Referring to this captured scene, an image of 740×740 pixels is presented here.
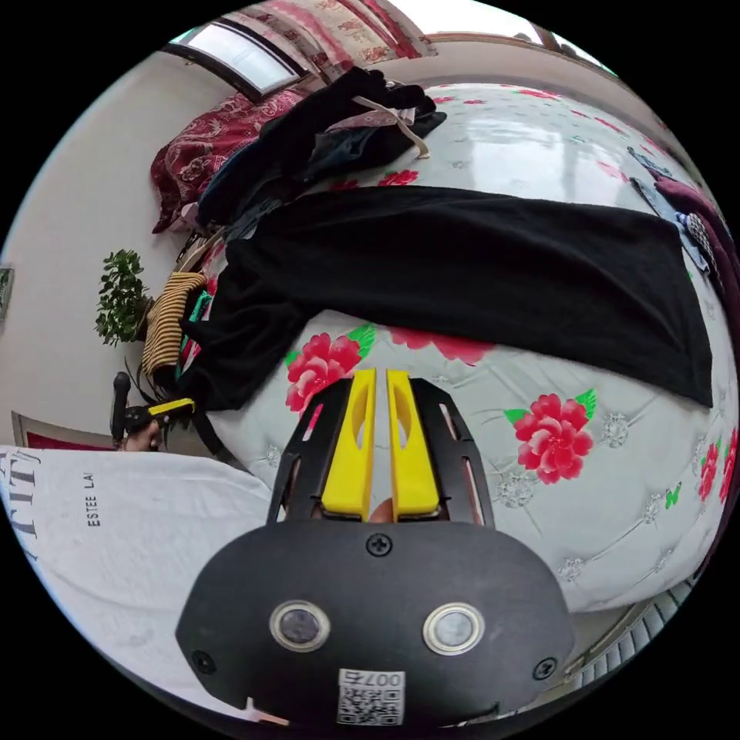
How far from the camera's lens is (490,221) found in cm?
20.4

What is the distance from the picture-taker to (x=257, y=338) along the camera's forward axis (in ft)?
1.19

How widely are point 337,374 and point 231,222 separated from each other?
0.79m

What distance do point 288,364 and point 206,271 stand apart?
0.80m

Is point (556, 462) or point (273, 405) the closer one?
point (556, 462)

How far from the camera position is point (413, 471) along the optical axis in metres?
0.07

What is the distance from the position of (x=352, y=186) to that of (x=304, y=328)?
37.9 cm

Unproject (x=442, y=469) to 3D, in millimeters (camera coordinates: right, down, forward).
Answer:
(24, 31, 68)

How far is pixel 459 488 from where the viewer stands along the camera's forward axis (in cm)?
6.1

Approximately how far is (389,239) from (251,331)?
29.0 cm

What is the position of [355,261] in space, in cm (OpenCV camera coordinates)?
(-2.4, -17.8, 30.8)

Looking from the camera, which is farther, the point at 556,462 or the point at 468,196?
the point at 468,196

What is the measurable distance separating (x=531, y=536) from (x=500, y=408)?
0.458 feet

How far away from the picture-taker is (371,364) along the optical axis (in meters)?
0.27

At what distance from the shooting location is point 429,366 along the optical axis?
0.776 feet

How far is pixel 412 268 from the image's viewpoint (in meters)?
0.26

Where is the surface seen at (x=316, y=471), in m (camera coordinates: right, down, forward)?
(-0.019, 0.032, 0.068)

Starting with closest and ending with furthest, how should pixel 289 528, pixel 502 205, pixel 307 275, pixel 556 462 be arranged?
1. pixel 289 528
2. pixel 556 462
3. pixel 502 205
4. pixel 307 275

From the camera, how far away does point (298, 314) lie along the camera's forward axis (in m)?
0.34

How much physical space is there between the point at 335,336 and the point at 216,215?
29.09 inches

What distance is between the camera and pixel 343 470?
0.07 metres

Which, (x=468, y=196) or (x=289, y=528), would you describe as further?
(x=468, y=196)

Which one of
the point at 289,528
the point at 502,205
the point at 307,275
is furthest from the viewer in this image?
the point at 307,275
